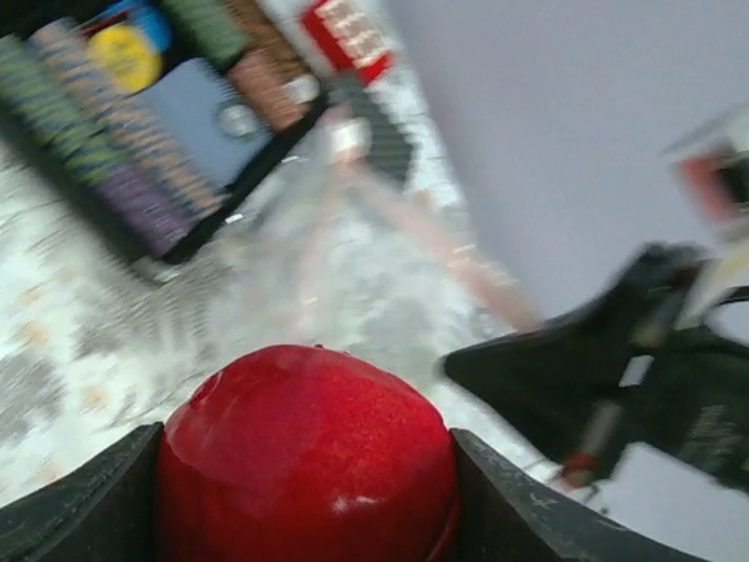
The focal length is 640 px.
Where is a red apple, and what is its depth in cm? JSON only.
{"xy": [308, 487], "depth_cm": 10.7}
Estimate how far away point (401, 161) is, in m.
0.706
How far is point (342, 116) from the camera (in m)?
0.639
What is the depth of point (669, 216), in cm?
66.1
